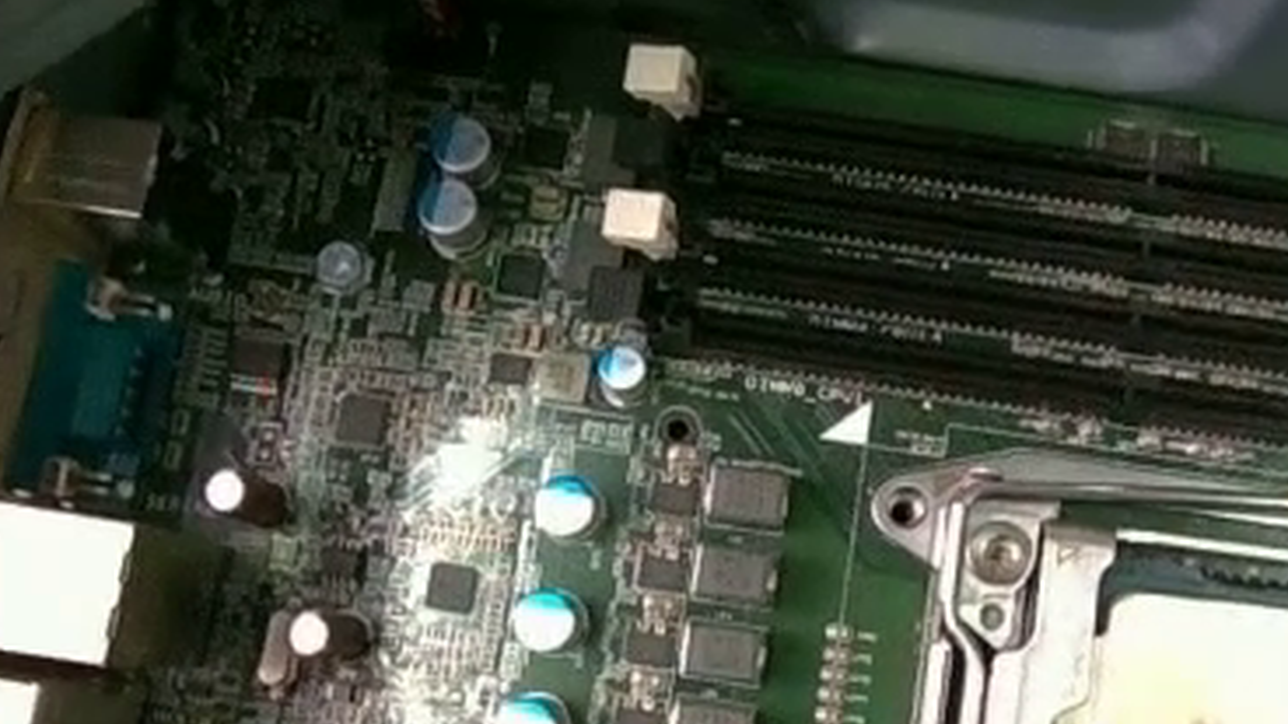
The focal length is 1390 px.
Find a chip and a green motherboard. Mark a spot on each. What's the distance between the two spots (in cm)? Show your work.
Chip: pixel (743, 494), depth: about 18.2 cm
Green motherboard: pixel (411, 389), depth: about 19.1 cm
Gap in the image plane: about 4.8 cm
Depth gap = 19.1 - 18.2 = 0.9 cm
Straight-line distance = sqrt(gap in the image plane^2 + depth gap^2) = sqrt(4.8^2 + 0.9^2) = 4.9 cm
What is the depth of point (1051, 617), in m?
0.180
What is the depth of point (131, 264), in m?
0.192
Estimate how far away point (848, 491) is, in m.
0.189
